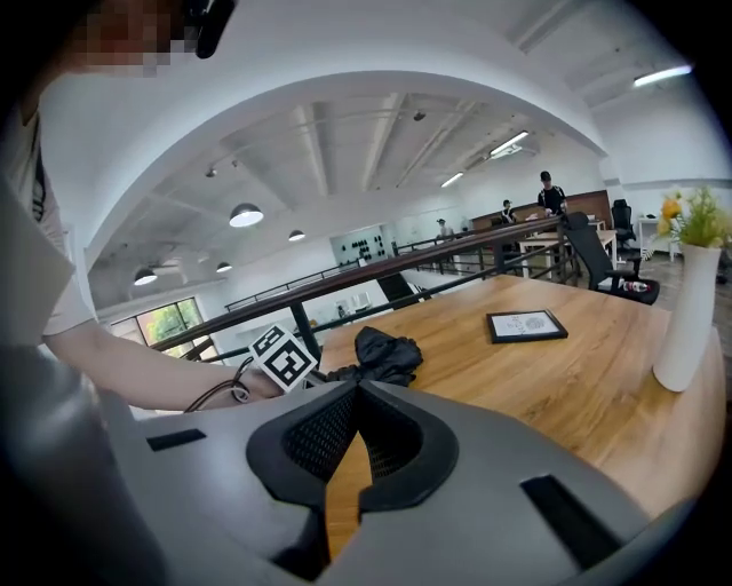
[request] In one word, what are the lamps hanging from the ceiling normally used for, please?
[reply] Lighting
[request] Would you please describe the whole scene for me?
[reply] A gripper is held over a wooden table with a crumpled black item, a black-framed picture and a white vase of flowers on it. A person's arm is at the left, next to a cube with black and white markings. Behind the table are a dark railing, office chairs and a few people in a bright room with white walls and ceiling lights.
[request] Distance to the spot at column 287, row 221 exceeds distance to the point at column 383, row 356 by how much in meters?
[reply] 5.64
[request] Quick one: depth of the spot at column 321, row 183 in meters?
[reply] 4.89
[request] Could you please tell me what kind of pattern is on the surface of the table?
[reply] A wood grain pattern
